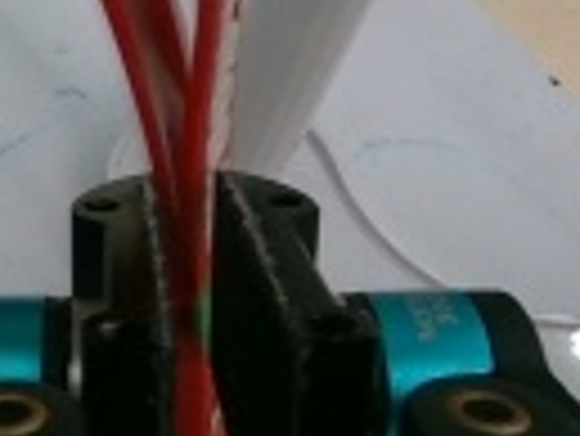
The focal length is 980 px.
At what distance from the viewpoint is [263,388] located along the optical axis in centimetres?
8.8

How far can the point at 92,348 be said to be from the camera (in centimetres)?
7.9

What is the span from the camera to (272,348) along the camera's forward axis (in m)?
0.086

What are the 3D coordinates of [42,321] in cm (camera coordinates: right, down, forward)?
(-2.2, 0.9, 8.4)

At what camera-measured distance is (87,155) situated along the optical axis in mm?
243

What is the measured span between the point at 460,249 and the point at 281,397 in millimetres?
170

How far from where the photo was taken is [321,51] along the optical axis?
6.75 inches

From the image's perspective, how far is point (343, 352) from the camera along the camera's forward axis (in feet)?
0.265

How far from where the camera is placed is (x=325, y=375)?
8.1 centimetres

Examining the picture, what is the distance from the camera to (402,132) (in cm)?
26.9

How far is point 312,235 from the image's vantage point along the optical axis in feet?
0.351

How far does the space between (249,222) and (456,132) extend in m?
0.180

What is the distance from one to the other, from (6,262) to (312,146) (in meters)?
0.082

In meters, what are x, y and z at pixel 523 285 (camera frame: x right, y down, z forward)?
(0.053, 0.016, 0.246)

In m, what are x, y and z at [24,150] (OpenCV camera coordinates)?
(-0.067, -0.017, 0.239)
